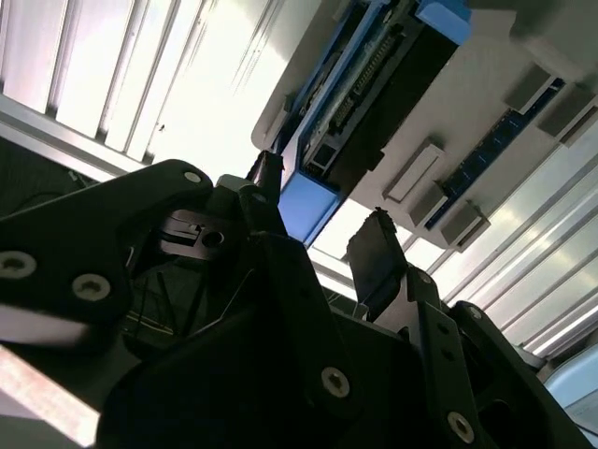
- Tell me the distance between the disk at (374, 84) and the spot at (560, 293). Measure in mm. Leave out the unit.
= 365
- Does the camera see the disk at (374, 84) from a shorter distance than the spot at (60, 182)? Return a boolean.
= true
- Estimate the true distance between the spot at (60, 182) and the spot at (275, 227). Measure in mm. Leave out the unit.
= 1365
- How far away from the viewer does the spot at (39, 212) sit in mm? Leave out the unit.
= 69
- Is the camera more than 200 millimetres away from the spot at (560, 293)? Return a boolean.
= true
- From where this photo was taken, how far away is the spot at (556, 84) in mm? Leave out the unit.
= 240
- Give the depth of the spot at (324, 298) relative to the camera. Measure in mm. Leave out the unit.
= 81
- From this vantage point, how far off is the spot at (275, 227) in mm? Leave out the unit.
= 102
